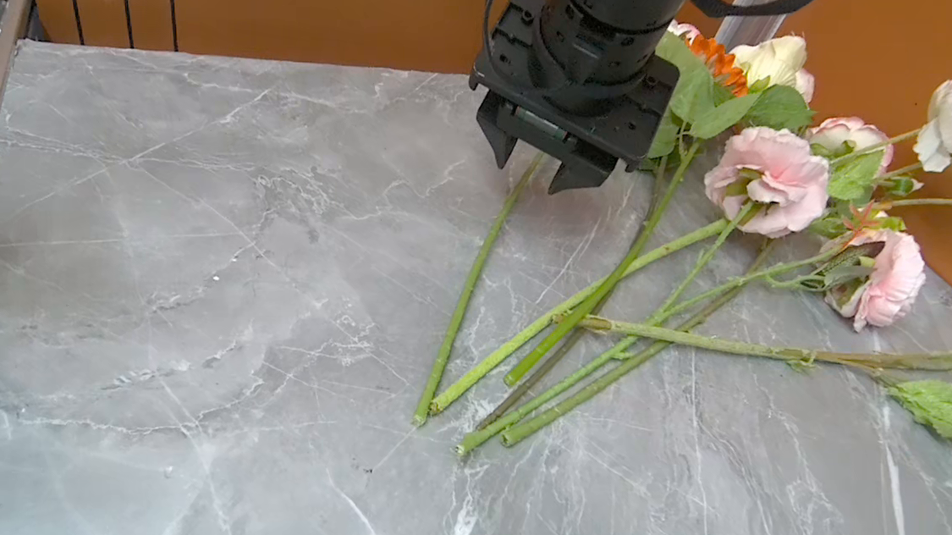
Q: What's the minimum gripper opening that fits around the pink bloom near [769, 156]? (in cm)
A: Roughly 7.7 centimetres
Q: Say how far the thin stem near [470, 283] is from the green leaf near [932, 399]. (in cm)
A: Roughly 30.5 centimetres
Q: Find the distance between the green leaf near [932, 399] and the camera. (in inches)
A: Roughly 14.3 inches
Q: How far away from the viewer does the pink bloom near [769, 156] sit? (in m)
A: Roughly 0.393 metres
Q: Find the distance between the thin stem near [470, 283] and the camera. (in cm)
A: Roughly 34.2 centimetres
